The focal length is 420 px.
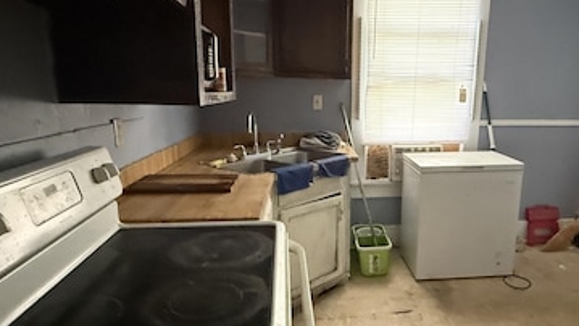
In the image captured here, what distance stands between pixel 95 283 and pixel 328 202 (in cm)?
168

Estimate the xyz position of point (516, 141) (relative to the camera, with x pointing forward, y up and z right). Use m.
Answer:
(3.29, 0.18, 1.91)

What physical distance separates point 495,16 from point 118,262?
3155mm

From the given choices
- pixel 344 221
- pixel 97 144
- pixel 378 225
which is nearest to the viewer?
pixel 97 144

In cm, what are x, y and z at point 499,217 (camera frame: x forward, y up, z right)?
(268, -37, 143)

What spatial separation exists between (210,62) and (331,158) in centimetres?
100

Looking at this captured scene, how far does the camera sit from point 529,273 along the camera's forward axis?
2.81 metres

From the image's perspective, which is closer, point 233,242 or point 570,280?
point 233,242

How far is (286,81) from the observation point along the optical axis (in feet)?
10.6

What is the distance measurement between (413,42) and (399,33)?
0.45 feet

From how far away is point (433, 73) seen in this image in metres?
3.22

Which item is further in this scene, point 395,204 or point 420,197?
point 395,204

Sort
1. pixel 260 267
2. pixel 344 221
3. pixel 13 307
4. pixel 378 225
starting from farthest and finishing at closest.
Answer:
1. pixel 378 225
2. pixel 344 221
3. pixel 260 267
4. pixel 13 307

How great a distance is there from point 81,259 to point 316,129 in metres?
2.36

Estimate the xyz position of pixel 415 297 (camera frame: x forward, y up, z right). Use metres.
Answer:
(2.57, -0.86, 0.81)

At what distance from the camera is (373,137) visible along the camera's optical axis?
10.9 ft

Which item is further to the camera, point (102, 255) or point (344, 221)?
point (344, 221)

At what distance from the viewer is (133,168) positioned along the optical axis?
1.94 m

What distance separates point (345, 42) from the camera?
2.90m

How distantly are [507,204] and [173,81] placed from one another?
2.29 meters

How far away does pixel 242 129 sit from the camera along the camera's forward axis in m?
3.30

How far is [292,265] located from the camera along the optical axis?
2254 millimetres

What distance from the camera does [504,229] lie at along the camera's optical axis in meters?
2.70
